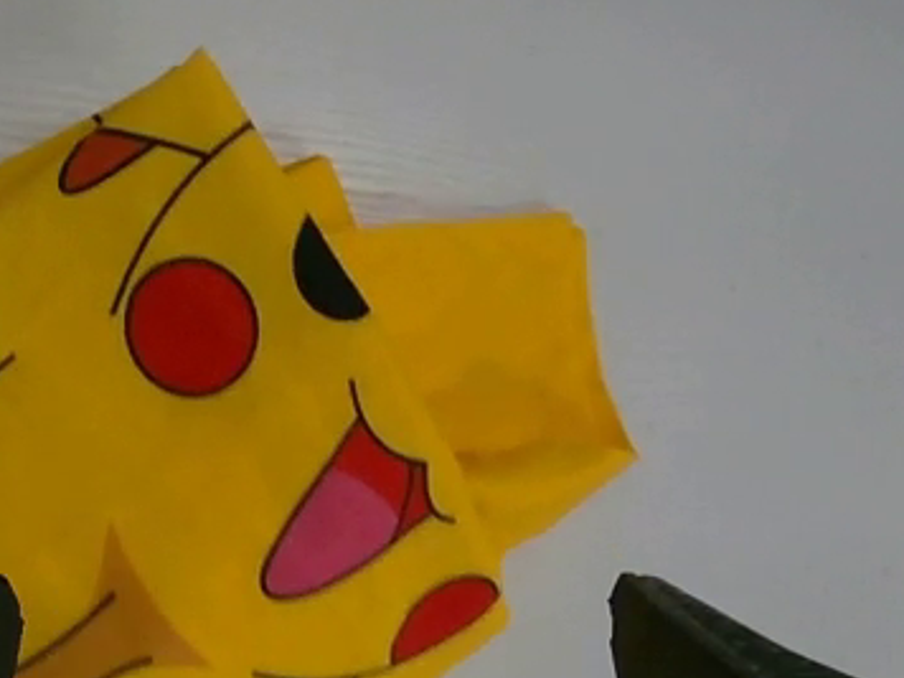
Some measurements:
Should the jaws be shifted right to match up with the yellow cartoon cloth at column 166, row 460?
no

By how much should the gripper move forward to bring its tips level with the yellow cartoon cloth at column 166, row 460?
About 0.086 metres.

